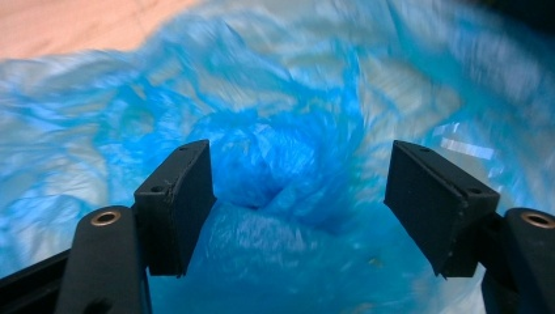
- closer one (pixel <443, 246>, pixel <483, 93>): Pixel <443, 246>.
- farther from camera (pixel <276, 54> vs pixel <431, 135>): Pixel <276, 54>.
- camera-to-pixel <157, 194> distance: 7.1 cm.
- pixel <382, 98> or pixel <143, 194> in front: Pixel <143, 194>.
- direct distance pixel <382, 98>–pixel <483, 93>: 6.1 cm.
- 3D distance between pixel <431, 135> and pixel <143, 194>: 15.2 cm.
